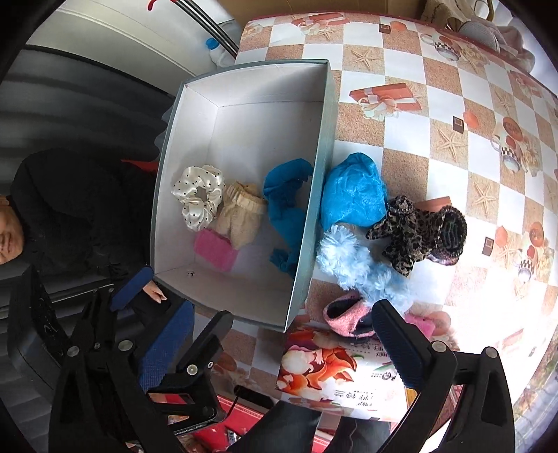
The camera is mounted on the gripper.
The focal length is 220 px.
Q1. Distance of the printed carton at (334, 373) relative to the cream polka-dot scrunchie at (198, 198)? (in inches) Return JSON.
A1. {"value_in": 11.5}

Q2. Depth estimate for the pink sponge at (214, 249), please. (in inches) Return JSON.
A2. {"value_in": 12.2}

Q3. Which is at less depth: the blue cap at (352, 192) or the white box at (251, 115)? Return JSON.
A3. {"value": "blue cap"}

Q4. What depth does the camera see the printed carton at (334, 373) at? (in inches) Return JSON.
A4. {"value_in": 8.6}

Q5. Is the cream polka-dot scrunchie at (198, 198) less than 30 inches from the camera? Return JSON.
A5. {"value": true}

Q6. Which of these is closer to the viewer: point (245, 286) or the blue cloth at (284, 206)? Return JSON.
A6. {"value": "blue cloth at (284, 206)"}

